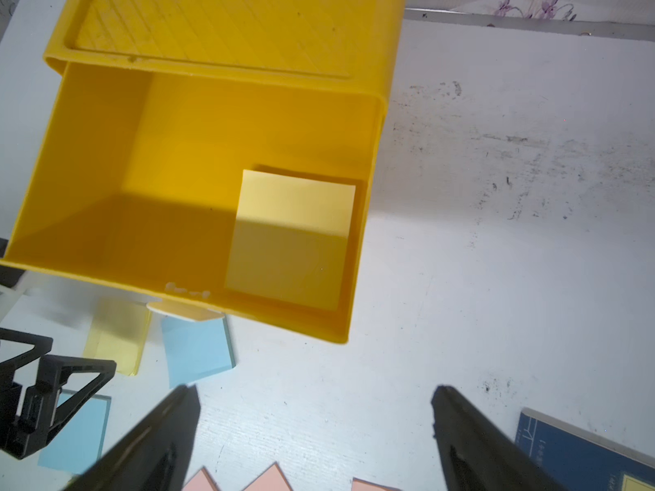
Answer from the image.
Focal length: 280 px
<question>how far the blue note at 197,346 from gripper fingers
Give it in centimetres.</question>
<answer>27.5 centimetres</answer>
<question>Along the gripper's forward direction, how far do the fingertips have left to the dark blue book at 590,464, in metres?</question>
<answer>0.086 metres</answer>
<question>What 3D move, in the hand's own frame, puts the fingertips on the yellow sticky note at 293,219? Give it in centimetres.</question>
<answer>left by 1.0 centimetres / up by 2.1 centimetres / forward by 10.6 centimetres</answer>
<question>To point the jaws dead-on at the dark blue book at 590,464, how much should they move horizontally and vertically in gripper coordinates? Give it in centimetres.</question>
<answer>right by 26.9 centimetres / down by 20.5 centimetres</answer>
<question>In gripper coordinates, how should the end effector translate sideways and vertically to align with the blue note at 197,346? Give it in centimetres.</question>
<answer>left by 13.3 centimetres / down by 16.1 centimetres</answer>
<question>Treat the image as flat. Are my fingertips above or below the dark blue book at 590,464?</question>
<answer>above</answer>
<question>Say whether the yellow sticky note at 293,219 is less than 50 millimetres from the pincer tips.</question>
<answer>no</answer>
